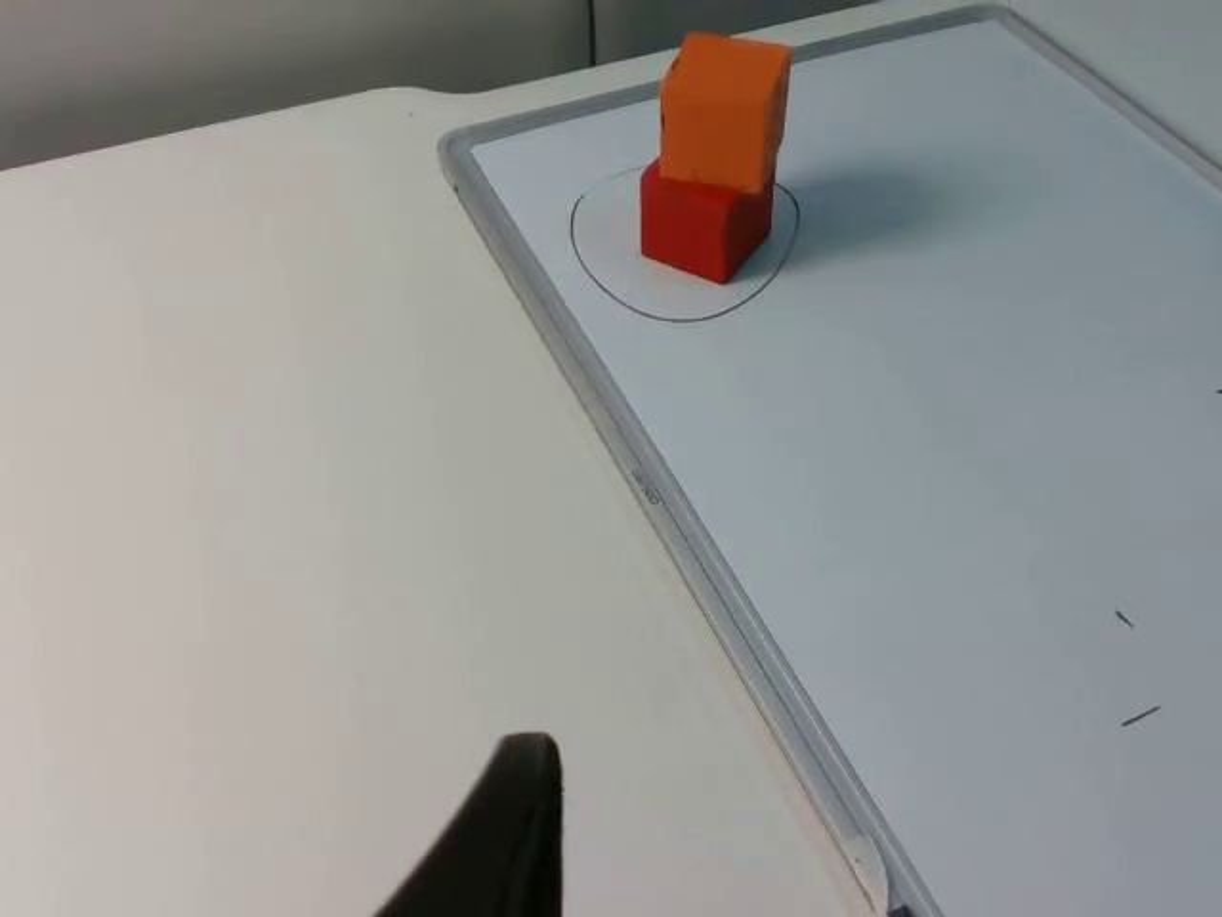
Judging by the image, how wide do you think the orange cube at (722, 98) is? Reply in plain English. A grasp on the orange cube at (722, 98) requires a jaw opening of about 2.3 inches.
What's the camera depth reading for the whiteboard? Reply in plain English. The whiteboard sits 19.8 inches from the camera.
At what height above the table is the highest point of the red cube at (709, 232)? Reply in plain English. Measured up from the table, the highest point of the red cube at (709, 232) is at 2.2 inches.
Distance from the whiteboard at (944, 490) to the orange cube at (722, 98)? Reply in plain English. distance from the orange cube at (722, 98) to the whiteboard at (944, 490) is roughly 7.9 inches
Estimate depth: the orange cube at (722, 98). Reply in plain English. The orange cube at (722, 98) has a depth from the camera of 20.7 inches.
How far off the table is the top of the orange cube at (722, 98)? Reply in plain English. The top of the orange cube at (722, 98) is 4.3 inches above the table.
